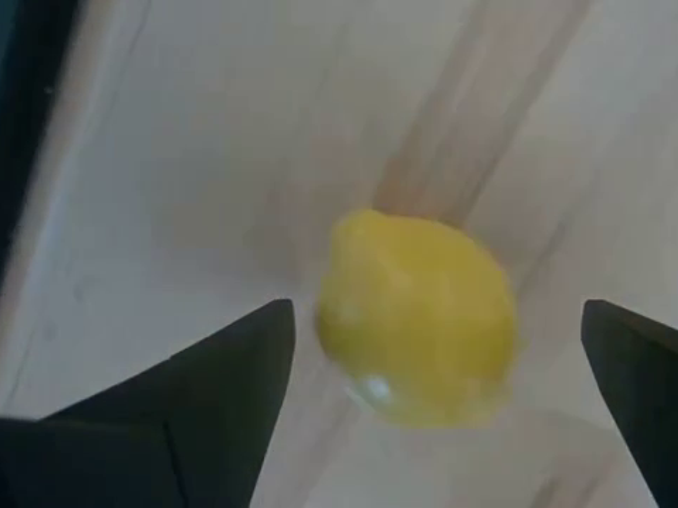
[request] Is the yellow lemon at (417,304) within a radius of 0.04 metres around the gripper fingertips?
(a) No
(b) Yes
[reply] b
